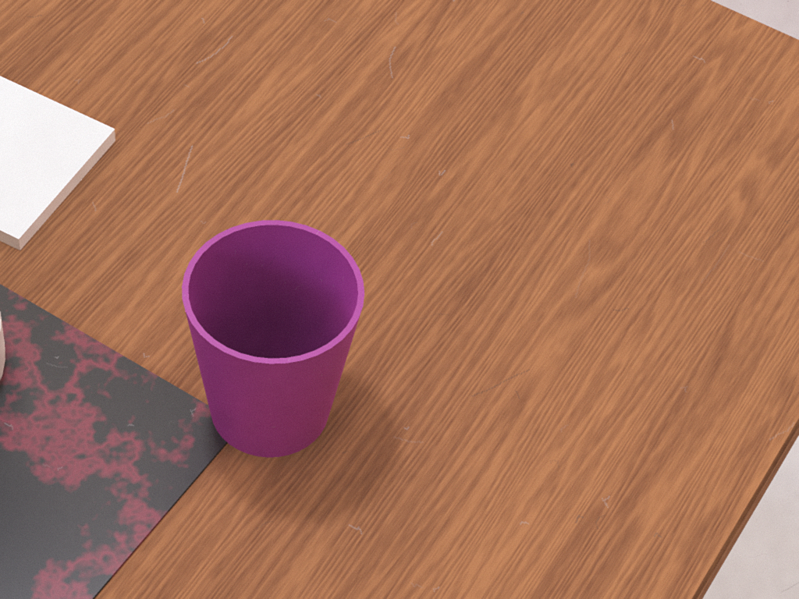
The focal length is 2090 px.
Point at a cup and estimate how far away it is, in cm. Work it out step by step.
Position in the image: (271, 317)
Edges: (226, 440), (294, 222)
Size in the image = √((294 - 226)² + (440 - 222)²) = 228 px
True size ≈ 11.7 cm
Depth = focal length · true size / size in the image = 2090 · 11.7 / 228 = 107.2 cm
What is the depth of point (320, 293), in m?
1.032
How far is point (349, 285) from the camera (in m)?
1.004
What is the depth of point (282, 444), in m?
1.034
